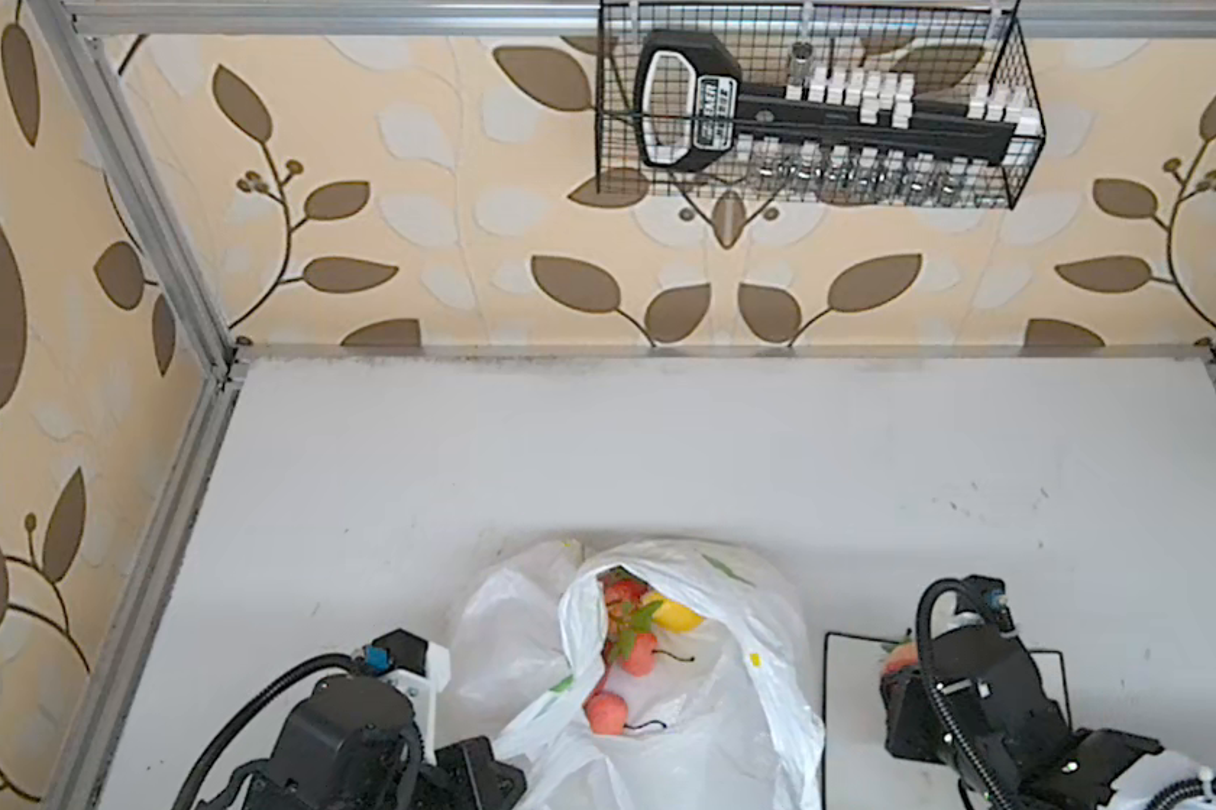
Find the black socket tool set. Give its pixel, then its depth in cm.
(818, 128), 85.9 cm
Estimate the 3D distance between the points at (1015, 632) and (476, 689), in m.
0.41
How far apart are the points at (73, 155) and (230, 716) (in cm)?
61.7
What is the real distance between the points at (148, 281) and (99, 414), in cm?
17.7
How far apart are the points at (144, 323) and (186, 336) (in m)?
0.09
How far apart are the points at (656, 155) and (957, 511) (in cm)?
47.7
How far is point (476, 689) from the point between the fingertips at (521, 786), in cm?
10.7
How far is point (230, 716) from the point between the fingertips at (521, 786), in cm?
20.0
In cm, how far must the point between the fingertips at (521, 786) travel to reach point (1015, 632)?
37.4
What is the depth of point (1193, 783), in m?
0.59
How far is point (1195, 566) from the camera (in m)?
1.05
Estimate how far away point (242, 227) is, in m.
1.15
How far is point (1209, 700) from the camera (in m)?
0.96
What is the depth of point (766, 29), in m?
0.94
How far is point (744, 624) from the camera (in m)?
0.76
